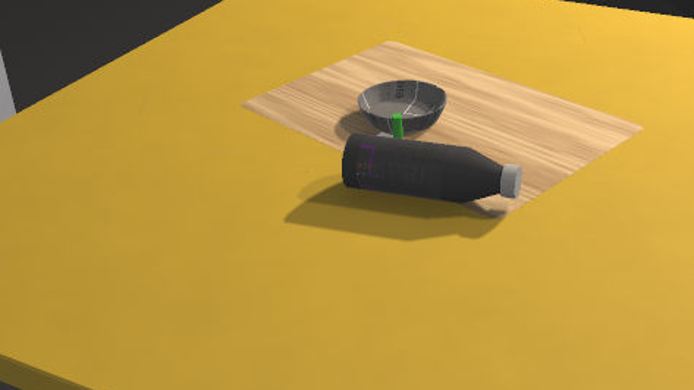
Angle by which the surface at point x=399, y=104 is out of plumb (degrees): 88 deg
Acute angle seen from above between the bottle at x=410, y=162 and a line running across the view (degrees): 21 deg
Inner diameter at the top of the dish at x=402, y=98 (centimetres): 9.1 cm
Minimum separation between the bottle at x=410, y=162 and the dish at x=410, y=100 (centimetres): 7.3 cm
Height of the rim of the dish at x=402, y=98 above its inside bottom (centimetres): 1.8 cm
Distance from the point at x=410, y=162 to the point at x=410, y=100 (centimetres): 21.2 cm
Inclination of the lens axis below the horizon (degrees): 31 deg
